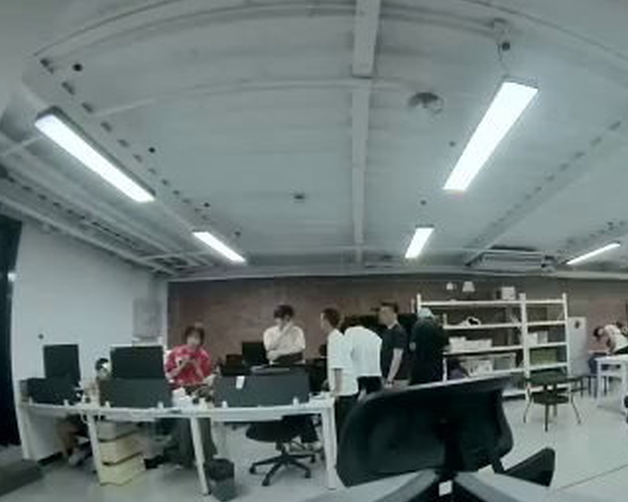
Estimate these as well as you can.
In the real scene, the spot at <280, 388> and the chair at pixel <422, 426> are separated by 7 feet, point to point.
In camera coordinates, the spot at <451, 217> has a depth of 13 feet.
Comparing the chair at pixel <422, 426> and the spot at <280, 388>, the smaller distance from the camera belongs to the chair at pixel <422, 426>.
